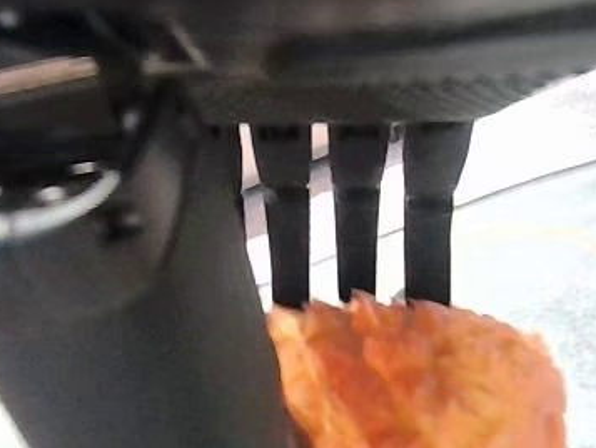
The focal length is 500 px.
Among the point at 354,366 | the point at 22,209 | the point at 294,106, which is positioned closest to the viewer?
the point at 22,209

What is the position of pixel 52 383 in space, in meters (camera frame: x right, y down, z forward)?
(-0.026, 0.017, 0.053)

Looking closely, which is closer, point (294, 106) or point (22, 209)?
point (22, 209)

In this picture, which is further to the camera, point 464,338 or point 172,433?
point 464,338

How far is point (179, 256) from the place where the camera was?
0.174 feet

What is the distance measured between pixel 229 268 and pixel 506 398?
0.237ft

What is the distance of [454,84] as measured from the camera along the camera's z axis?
6.4 centimetres

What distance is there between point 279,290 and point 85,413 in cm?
7.3

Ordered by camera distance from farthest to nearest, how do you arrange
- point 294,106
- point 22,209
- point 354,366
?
point 354,366 > point 294,106 > point 22,209

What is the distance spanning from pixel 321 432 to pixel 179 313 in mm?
59

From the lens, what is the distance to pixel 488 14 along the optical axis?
5.2 centimetres

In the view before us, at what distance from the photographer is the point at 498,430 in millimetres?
98

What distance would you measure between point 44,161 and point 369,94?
39 millimetres

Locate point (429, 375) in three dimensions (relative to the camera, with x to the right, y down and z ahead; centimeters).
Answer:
(2.8, 3.2, 10.3)

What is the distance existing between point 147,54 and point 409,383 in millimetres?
80

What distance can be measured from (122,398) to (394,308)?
0.07 metres

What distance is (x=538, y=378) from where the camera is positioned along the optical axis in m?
0.10

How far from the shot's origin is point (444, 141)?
10.3cm

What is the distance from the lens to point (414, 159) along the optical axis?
108 millimetres

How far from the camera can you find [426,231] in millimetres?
112

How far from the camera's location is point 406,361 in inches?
4.09

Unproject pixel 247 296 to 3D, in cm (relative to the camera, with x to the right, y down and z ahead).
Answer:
(-0.6, 0.9, 6.4)

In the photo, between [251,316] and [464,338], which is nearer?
[251,316]
